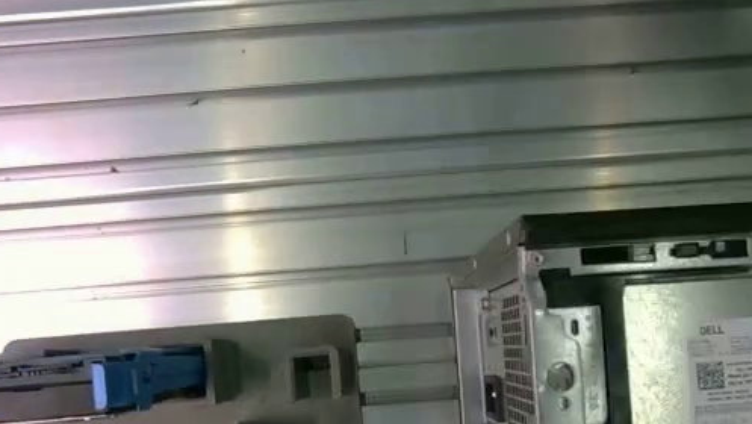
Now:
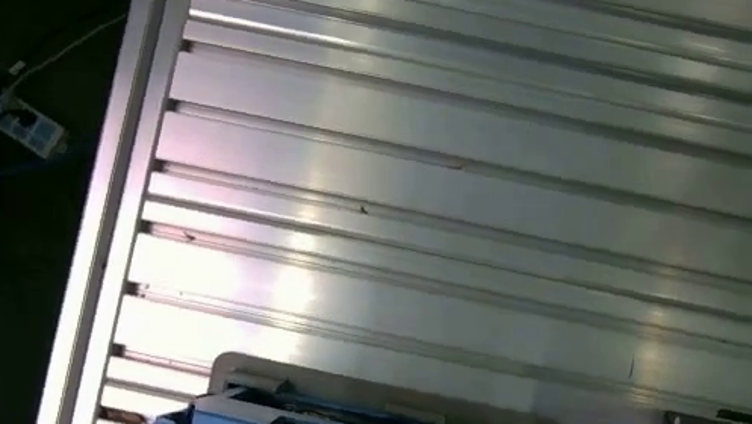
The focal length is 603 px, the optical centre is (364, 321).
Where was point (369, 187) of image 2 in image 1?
[112, 145]
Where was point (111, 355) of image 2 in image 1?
out of view
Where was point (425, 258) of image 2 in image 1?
[183, 197]
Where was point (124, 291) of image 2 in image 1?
out of view
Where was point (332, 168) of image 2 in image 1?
[71, 138]
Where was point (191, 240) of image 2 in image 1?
out of view
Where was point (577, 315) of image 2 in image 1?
[343, 210]
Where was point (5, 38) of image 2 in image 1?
out of view
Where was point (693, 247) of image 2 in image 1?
[436, 114]
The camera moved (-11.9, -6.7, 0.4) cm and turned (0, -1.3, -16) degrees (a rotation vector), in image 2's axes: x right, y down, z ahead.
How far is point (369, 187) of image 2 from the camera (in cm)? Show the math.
Same point in image 1: (112, 145)
Lens distortion: small
With the camera's turn undone = (112, 145) rotated by (0, 1.3, 16) degrees = (185, 86)
Parallax in x = 185 - 369 = -184 px
Pixels from centre = 185 - 364 = -179 px
Depth = (focal length · move right - pixels from centre · move ahead) / parallax = (603 · (-11.9) - (-179) · 0.4) / (-184) = (-7175.7 - (-71.6)) / (-184) = -7104.1 / (-184) = 38.6 cm
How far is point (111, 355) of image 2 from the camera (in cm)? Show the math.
Same point in image 1: out of view, so can't triangulate
Depth ≈ 37.8 cm
